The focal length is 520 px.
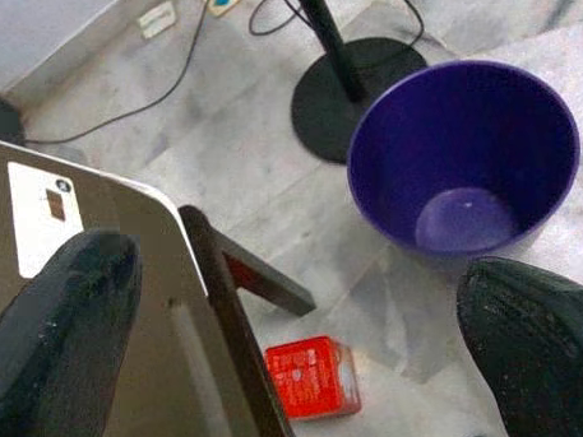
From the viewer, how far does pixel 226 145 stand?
113.7 cm

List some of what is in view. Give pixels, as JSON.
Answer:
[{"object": "purple bucket", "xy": [466, 157]}]

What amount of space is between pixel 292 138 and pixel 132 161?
0.41 m

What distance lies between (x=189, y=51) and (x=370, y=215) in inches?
33.07

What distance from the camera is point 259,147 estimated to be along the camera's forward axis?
110.4cm

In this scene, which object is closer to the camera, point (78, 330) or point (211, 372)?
point (78, 330)

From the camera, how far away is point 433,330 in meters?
0.84

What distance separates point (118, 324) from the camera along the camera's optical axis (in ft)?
0.29

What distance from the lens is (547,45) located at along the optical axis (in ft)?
3.17

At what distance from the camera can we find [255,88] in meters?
1.17

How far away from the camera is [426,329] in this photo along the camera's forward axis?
84.9 cm

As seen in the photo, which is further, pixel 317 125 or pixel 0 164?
pixel 317 125

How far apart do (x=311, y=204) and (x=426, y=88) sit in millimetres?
357

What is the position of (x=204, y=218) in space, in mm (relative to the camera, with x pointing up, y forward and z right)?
(-1, 591, -101)

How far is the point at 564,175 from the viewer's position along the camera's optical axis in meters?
0.64

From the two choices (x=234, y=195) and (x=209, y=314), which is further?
(x=234, y=195)

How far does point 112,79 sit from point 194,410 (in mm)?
1201

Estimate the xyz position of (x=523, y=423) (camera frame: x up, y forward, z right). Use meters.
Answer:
(-0.033, 0.084, 0.037)
